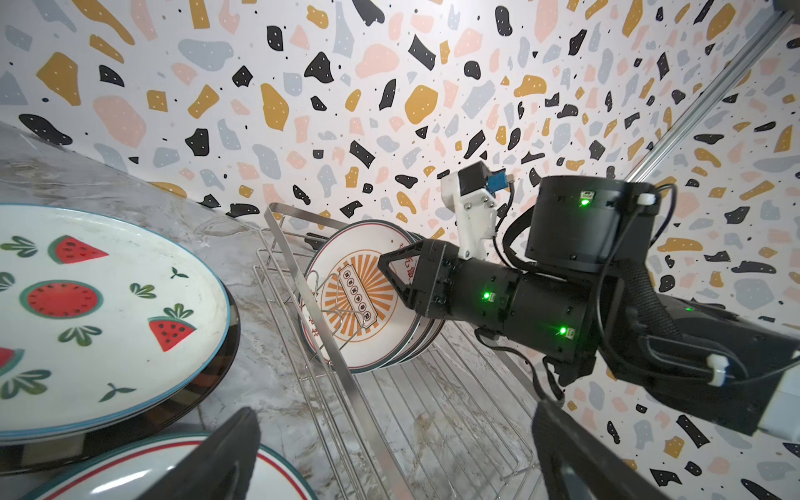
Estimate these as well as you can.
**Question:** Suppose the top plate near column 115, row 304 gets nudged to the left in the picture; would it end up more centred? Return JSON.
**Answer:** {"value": "no"}

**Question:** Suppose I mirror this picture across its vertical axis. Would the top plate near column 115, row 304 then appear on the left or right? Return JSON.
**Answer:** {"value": "right"}

